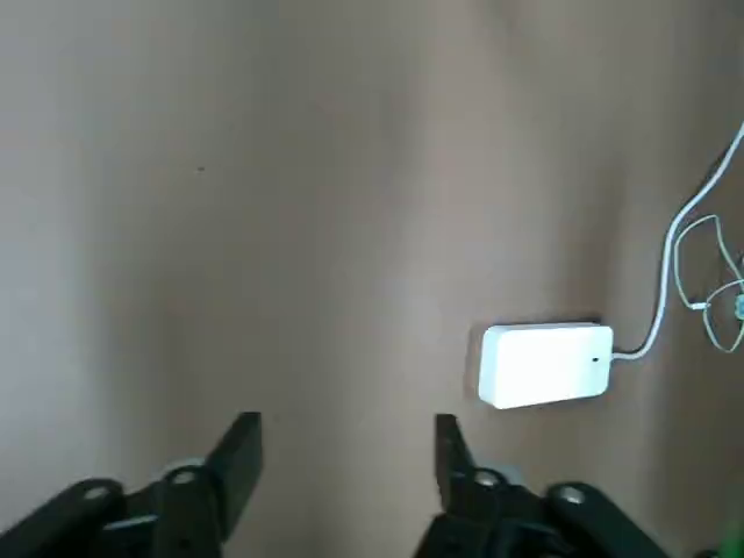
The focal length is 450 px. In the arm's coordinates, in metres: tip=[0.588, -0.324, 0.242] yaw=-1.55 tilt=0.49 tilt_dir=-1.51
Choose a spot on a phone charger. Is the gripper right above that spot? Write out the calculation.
Phone charger: at (536, 363)
Spot straight below the gripper: (228, 317)
Error right in the image ≈ 0.321 m
Error up in the image ≈ -0.073 m
Image right, in the arm's axes = (cos(yaw), sin(yaw)) = (cos(-1.55), sin(-1.55)) = (0.021, -1.000)
Image up, in the arm's axes = (-sin(yaw), cos(yaw)) = (1.000, 0.021)
Move = error right * image right + error up * image up = 0.321 * (0.021, -1.000) + (-0.073) * (1.000, 0.021) = (-0.066, -0.323) m
Target = tip + move = (0.588, -0.324) + (-0.066, -0.323) = (0.522, -0.647) m
Length of the move = sqrt((-0.066)^2 + (-0.323)^2) = 0.330 m
Lined up (within 0.02 m)? 0.330 >= 0.02, so no
